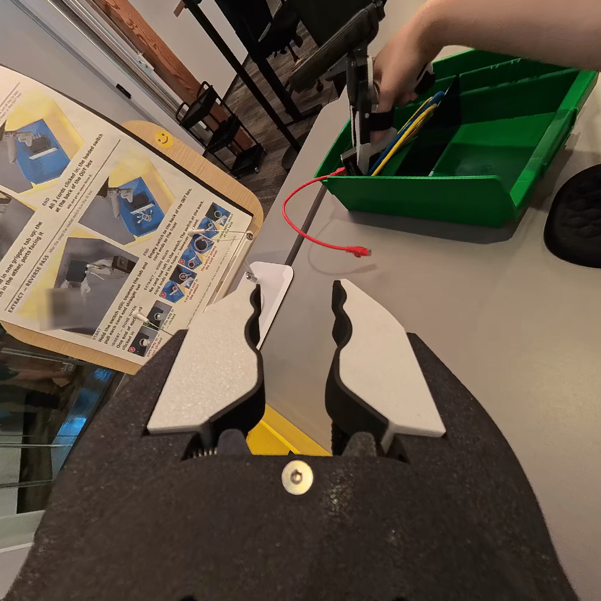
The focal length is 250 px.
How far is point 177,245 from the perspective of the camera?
383 millimetres

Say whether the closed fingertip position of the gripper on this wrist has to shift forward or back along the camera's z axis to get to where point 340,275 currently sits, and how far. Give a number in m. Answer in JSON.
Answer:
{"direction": "forward", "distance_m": 0.311}

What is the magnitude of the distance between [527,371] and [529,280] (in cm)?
10.5

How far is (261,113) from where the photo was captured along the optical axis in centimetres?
315.4

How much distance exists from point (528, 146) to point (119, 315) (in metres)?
0.614

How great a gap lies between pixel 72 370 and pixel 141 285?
4338 millimetres

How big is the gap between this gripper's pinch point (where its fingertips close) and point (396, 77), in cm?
34.8

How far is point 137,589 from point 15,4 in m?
4.626

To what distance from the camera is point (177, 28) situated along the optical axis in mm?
3785

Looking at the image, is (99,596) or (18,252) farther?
(18,252)

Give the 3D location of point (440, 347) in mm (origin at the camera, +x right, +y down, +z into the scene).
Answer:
(174, 59, 314)

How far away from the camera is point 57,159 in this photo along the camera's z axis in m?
0.321

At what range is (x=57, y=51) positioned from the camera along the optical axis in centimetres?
265.9

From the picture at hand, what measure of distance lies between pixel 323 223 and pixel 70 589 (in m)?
0.548

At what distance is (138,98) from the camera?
3.154 metres

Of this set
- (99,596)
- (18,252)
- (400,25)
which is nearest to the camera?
(99,596)

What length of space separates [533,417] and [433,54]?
416mm

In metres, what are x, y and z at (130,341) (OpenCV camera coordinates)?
(-0.243, 0.058, 0.361)

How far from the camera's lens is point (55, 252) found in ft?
1.052

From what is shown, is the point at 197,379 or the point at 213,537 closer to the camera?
the point at 213,537

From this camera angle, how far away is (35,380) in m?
3.333

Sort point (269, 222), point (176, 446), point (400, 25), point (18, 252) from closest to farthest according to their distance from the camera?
1. point (176, 446)
2. point (18, 252)
3. point (269, 222)
4. point (400, 25)

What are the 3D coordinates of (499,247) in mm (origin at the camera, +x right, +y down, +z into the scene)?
(253, -67, 321)

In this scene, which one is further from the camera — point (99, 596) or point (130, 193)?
point (130, 193)

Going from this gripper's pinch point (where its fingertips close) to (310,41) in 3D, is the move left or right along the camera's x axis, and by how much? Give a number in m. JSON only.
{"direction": "right", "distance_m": 0.119}

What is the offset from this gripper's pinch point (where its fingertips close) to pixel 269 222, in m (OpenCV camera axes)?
(-0.082, -0.198, 0.525)

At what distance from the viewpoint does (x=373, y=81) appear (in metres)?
0.338
